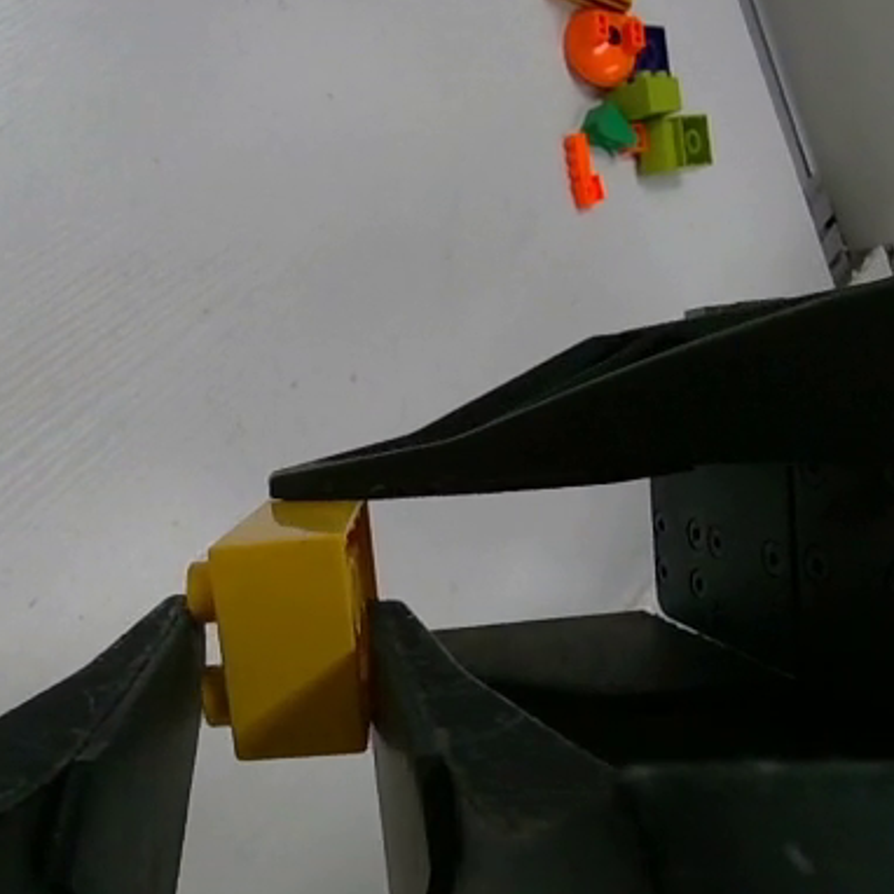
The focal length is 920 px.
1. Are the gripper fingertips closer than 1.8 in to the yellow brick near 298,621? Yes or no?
Yes.
